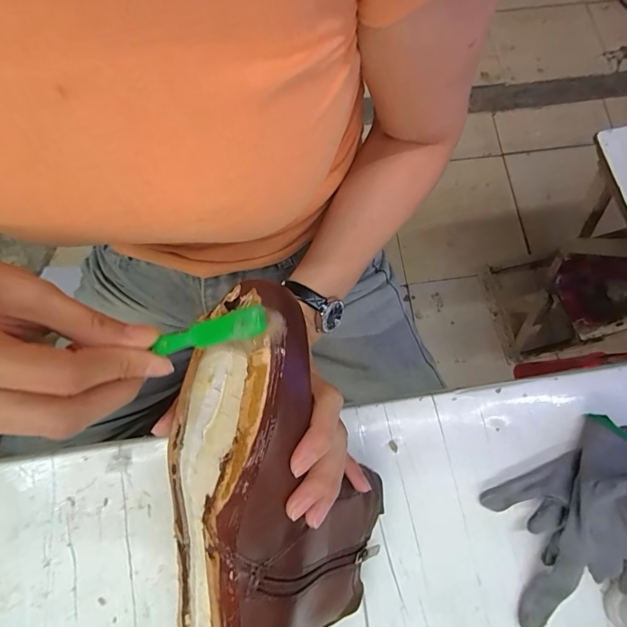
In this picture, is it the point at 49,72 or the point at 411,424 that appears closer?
the point at 49,72

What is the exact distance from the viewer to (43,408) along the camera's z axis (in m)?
0.177

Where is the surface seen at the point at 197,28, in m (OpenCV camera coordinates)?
(-0.043, -0.107, 0.151)

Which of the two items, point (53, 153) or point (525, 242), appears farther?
point (525, 242)

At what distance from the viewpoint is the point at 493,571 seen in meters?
0.319

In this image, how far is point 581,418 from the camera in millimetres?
339

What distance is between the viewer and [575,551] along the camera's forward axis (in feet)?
0.947

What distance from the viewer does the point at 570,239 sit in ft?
3.934

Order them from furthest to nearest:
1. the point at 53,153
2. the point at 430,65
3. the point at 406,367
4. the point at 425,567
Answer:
the point at 406,367
the point at 425,567
the point at 430,65
the point at 53,153

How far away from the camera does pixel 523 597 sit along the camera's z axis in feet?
1.009

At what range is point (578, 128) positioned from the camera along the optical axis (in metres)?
1.333

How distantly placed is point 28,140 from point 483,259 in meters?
1.240

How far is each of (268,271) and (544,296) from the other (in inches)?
32.13

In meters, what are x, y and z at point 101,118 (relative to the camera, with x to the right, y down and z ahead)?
(-0.090, -0.083, 0.176)

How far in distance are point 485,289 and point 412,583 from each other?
40.00 inches

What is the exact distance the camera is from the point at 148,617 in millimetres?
327

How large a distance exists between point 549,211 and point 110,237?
141.4 cm

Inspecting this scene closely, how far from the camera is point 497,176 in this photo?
126.6 centimetres

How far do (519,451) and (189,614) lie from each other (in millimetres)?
279

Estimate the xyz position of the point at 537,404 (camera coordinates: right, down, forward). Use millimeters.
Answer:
(206, 83, 343)

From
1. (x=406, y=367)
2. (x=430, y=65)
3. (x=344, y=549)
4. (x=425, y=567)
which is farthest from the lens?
(x=406, y=367)

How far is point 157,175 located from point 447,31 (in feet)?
0.528

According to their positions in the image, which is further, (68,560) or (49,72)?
(68,560)
